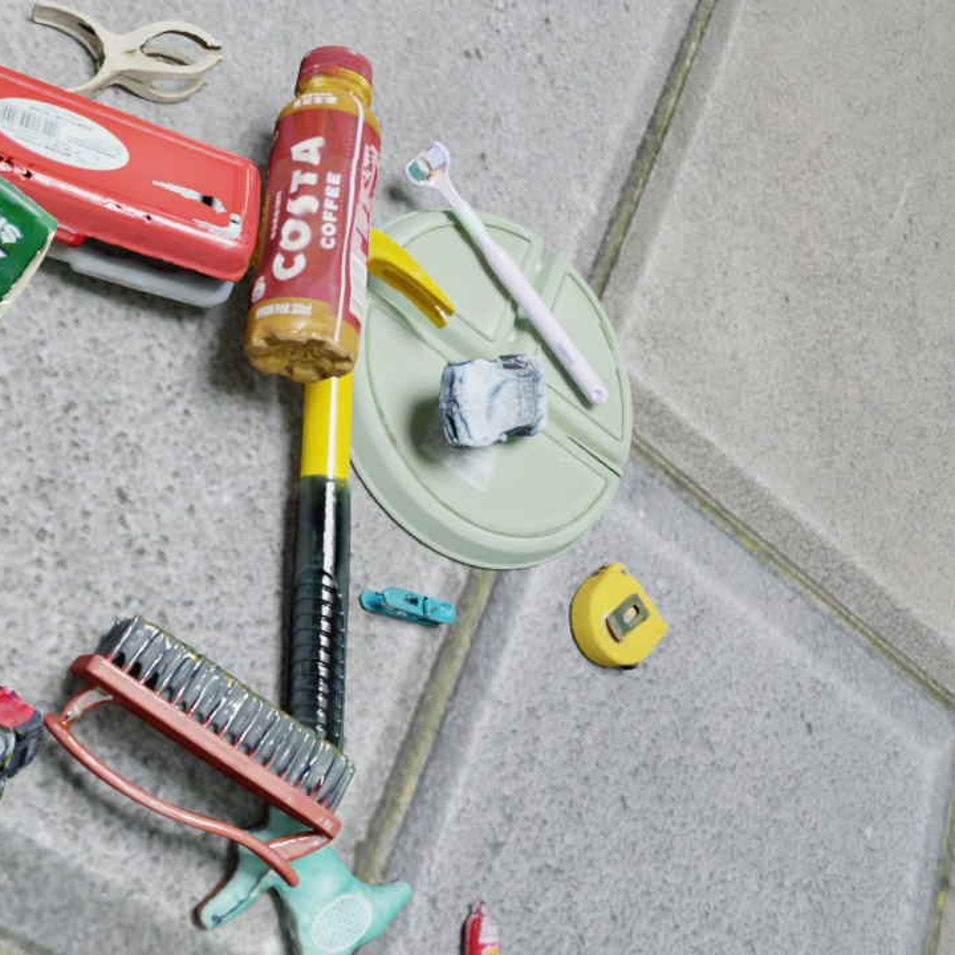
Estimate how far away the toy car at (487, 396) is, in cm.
67.6
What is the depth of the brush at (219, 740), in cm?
56.0
